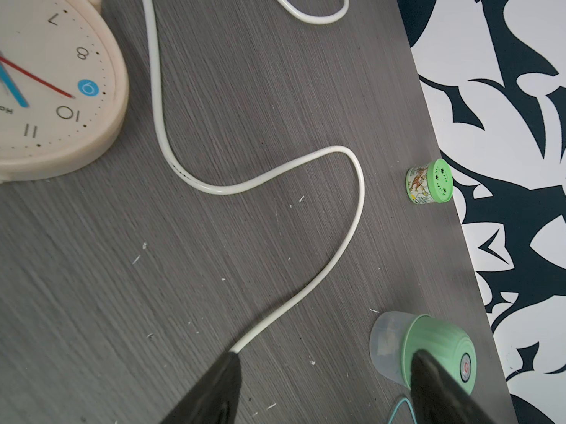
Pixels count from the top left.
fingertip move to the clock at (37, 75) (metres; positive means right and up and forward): (-0.17, +0.09, +0.11)
